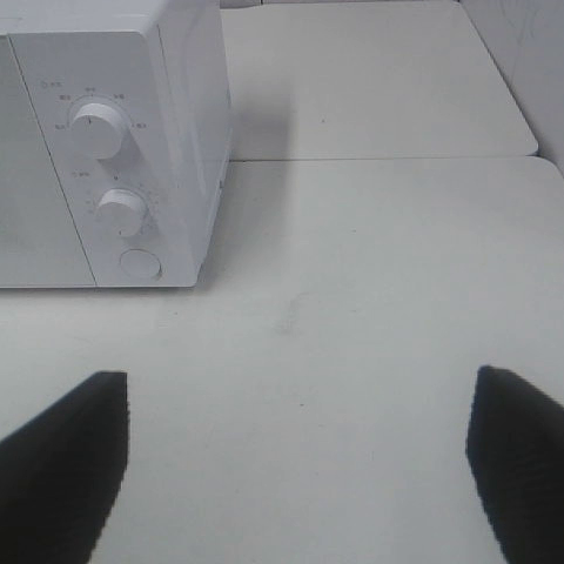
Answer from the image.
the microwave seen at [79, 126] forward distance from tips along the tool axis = 329 mm
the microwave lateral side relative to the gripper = left
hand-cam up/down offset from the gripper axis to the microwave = 11 mm up
